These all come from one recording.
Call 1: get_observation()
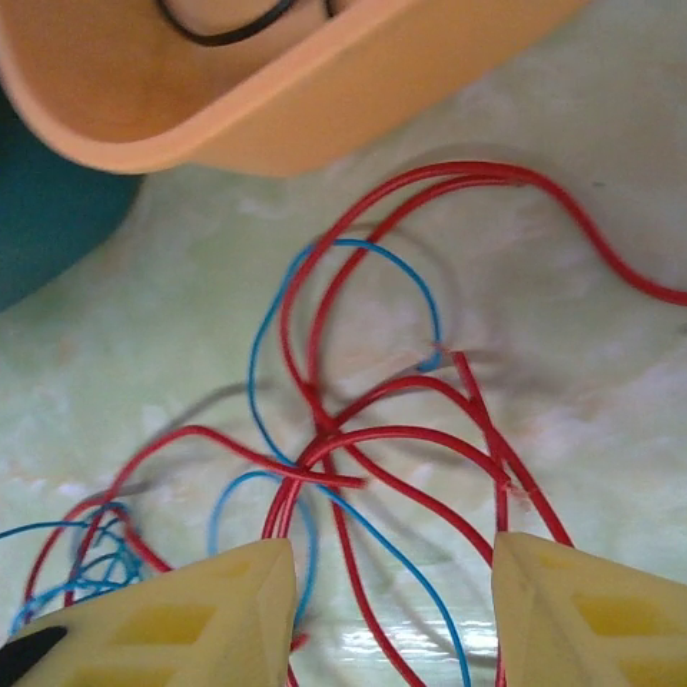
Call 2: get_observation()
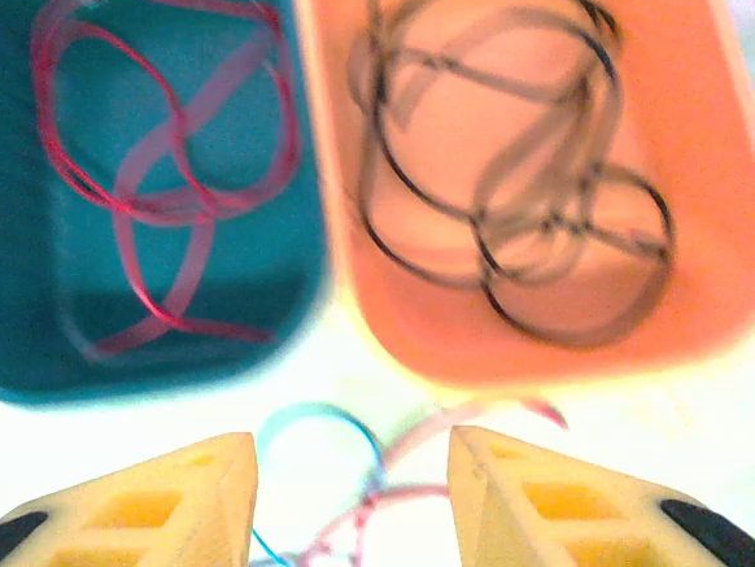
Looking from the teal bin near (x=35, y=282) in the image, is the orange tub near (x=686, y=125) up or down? up
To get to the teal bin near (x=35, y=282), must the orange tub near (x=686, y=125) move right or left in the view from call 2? left
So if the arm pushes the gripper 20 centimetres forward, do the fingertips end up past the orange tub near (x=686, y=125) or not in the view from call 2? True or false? True
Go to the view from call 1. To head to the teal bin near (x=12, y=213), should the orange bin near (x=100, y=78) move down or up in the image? down
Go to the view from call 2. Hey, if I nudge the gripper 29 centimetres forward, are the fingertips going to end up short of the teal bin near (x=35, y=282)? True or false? False
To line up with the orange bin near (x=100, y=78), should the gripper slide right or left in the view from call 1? left
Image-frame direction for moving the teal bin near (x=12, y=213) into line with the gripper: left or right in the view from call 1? right
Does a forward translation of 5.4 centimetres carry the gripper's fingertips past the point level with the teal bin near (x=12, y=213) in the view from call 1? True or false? False
